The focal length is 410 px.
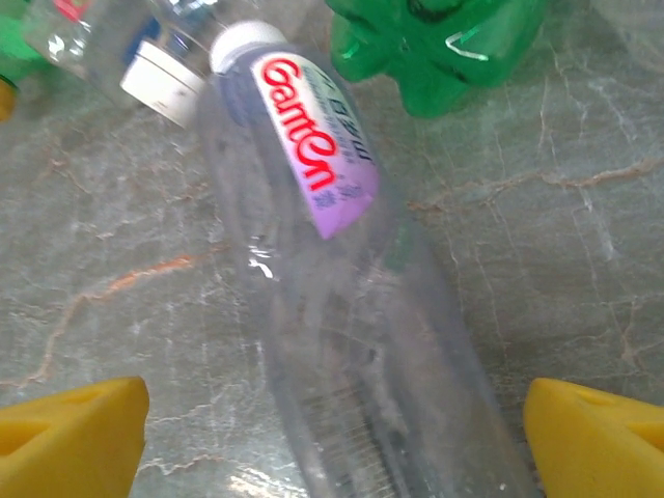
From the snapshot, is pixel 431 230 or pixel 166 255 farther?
pixel 166 255

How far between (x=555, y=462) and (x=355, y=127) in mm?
95

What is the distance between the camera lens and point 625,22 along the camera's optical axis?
0.132 meters

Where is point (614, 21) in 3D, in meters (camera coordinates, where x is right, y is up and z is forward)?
(0.092, 0.074, 0.133)

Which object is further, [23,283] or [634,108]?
[23,283]

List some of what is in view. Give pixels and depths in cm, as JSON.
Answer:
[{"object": "table", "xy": [581, 208], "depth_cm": 12.4}, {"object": "green bottle", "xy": [436, 47], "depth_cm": 10.7}, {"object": "purple label", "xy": [330, 173], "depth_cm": 10.8}]

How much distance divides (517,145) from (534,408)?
8.6 cm

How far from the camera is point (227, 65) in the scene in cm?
13.4

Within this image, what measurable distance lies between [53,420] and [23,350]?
0.610 ft

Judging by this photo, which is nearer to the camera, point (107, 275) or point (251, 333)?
point (251, 333)

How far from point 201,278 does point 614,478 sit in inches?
6.06

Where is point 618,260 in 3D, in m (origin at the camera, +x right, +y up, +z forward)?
(0.083, -0.004, 0.117)

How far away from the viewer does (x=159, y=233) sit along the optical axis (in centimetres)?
19.3

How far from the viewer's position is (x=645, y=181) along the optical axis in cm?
11.9

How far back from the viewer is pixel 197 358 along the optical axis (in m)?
0.167

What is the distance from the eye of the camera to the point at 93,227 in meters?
0.213

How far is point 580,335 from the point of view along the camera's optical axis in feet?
0.383

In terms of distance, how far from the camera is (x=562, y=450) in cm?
7.9
